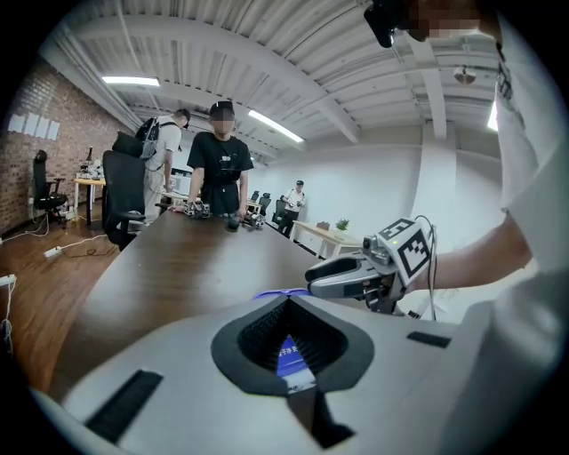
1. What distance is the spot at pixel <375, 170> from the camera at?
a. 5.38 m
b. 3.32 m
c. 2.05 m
c. 2.05 m
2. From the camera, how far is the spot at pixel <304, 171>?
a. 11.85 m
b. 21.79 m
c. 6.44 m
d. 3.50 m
d. 3.50 m
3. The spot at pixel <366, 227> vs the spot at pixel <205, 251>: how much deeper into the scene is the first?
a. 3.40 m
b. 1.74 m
b. 1.74 m
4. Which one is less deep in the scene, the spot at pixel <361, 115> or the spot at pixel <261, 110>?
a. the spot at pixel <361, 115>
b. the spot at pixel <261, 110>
a. the spot at pixel <361, 115>
